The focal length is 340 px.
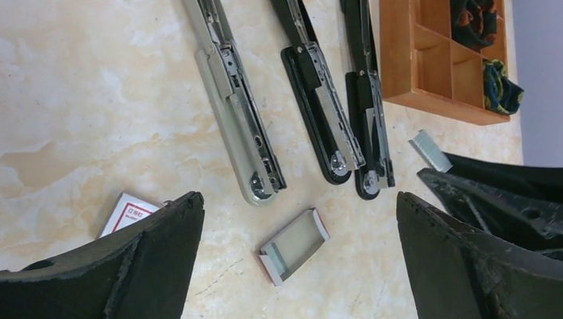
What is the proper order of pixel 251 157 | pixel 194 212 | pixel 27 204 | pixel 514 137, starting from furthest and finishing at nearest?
pixel 514 137
pixel 251 157
pixel 27 204
pixel 194 212

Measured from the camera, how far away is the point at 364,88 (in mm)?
391

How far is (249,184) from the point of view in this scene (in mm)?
317

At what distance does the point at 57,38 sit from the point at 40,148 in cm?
8.0

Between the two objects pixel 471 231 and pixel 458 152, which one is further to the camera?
pixel 458 152

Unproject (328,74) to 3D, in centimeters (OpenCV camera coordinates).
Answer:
(4.9, -8.8, 35.3)

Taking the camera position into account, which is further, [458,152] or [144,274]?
[458,152]

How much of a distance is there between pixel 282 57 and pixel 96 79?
17.3 cm

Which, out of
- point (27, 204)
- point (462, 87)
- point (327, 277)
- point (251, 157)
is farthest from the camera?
point (462, 87)

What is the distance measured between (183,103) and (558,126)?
75.3 cm

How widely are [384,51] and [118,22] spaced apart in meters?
0.31

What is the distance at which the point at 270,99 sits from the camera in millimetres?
346

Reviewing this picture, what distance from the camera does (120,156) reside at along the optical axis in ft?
0.88

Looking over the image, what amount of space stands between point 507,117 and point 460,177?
37.4cm

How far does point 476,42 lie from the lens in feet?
1.51

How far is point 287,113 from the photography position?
1.166 ft

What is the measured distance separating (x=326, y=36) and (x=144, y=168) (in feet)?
0.82

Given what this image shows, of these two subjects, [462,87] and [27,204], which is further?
[462,87]

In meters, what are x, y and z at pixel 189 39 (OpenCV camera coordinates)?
(-0.081, -0.106, 0.305)

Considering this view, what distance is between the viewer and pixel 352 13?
397 mm

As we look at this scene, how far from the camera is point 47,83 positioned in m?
0.25

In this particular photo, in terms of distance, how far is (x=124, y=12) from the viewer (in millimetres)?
277

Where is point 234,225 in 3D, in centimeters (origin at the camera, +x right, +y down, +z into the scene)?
(-4.2, 6.0, 31.6)
